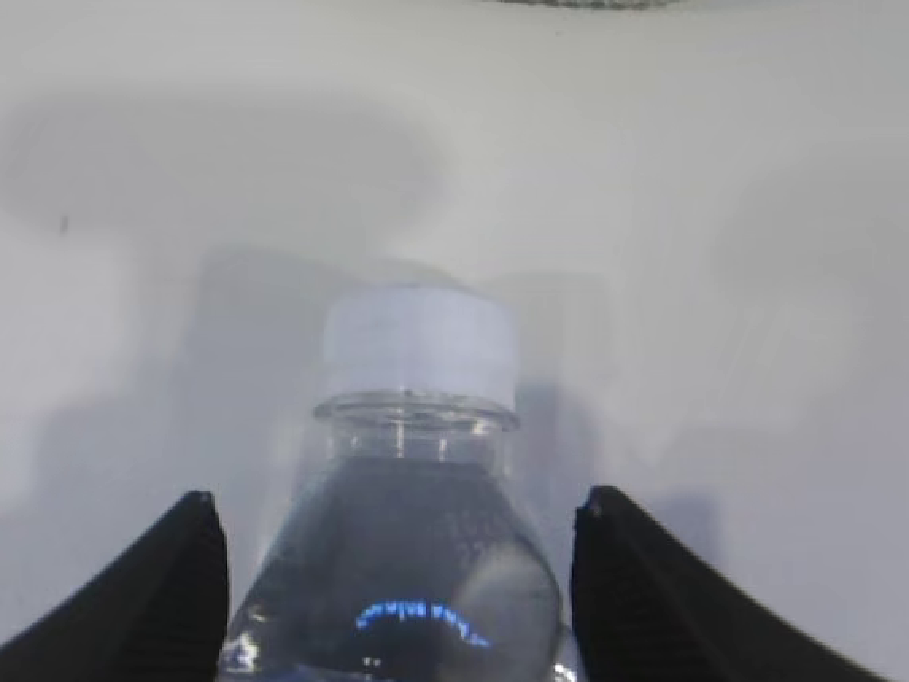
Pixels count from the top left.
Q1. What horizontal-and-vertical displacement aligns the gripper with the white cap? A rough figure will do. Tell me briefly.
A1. Shift 0cm left and 3cm up.

